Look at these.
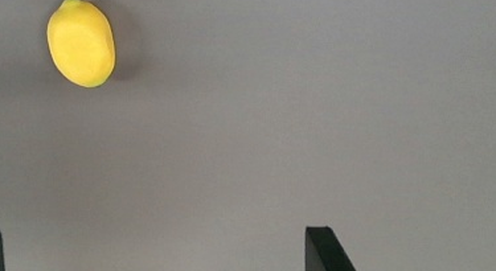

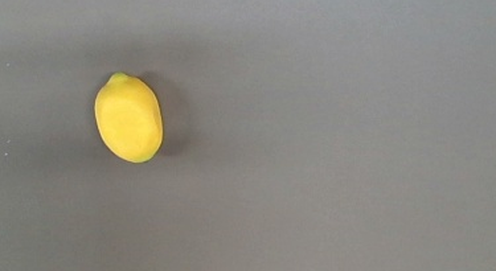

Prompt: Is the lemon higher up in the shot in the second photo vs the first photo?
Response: no

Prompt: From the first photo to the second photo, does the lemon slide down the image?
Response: yes

